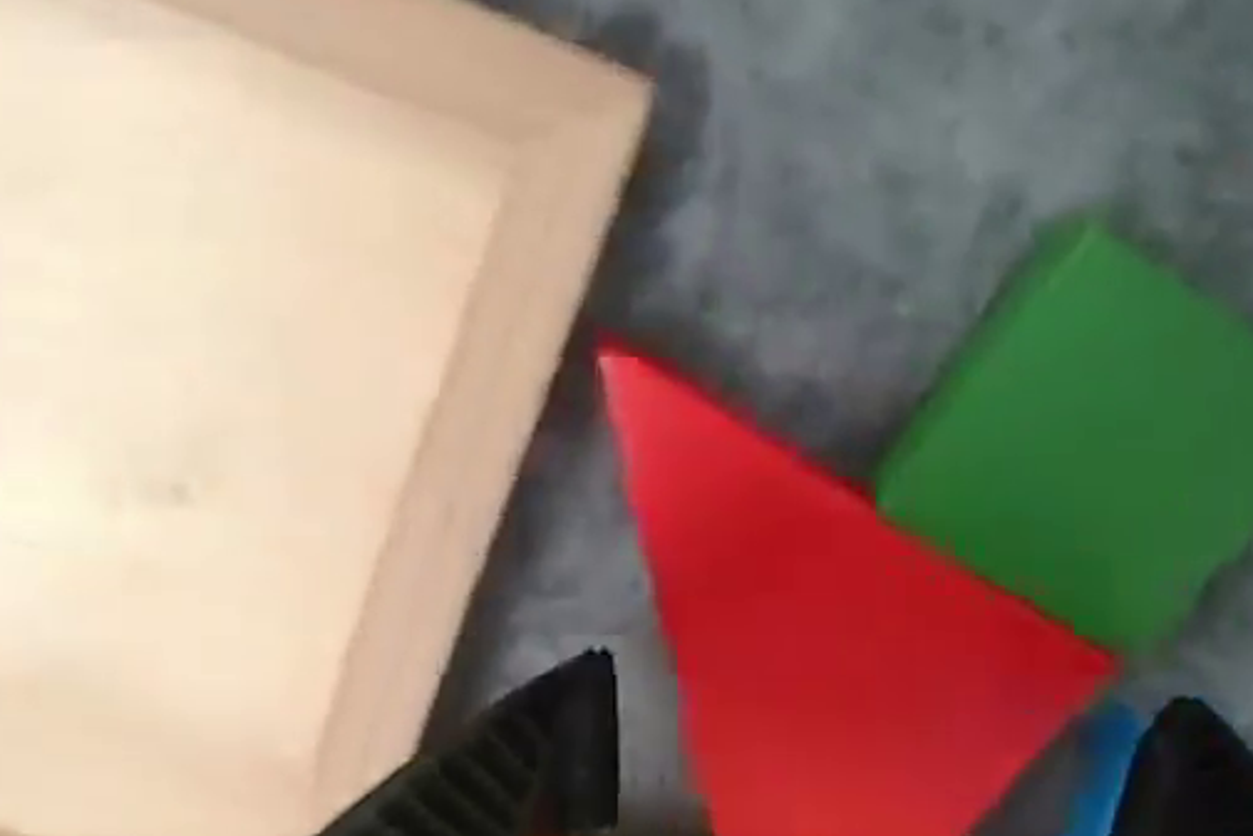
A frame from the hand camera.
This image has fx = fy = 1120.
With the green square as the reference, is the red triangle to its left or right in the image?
left
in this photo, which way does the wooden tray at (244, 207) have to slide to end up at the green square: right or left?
right
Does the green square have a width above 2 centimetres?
Yes
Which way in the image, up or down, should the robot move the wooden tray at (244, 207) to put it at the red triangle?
down
